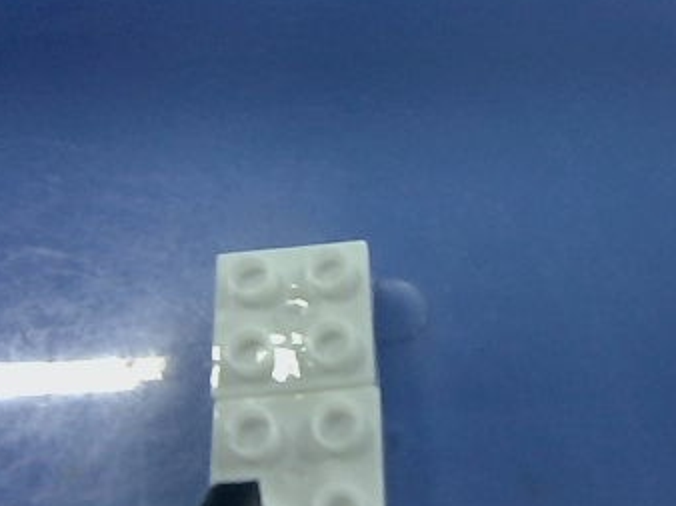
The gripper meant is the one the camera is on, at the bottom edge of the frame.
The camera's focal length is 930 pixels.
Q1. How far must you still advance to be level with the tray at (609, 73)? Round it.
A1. 0.10 metres

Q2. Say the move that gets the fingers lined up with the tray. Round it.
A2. Right by 0.02 metres, then up by 0.07 metres

